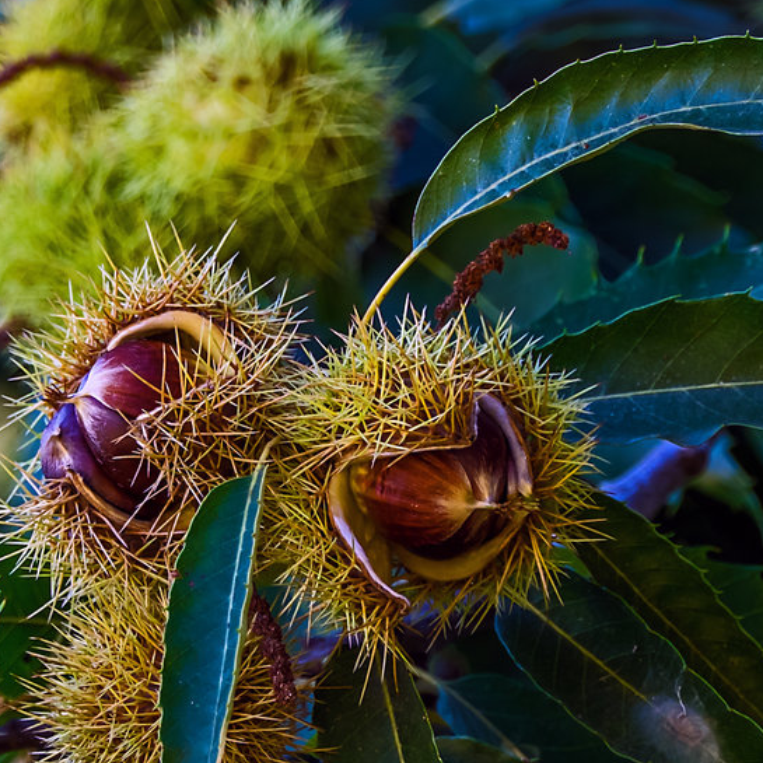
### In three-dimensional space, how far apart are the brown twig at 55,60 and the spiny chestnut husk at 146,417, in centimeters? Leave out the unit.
17.0

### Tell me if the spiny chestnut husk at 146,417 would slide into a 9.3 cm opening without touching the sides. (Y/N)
Y

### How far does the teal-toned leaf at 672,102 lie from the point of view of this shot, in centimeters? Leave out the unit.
33.8

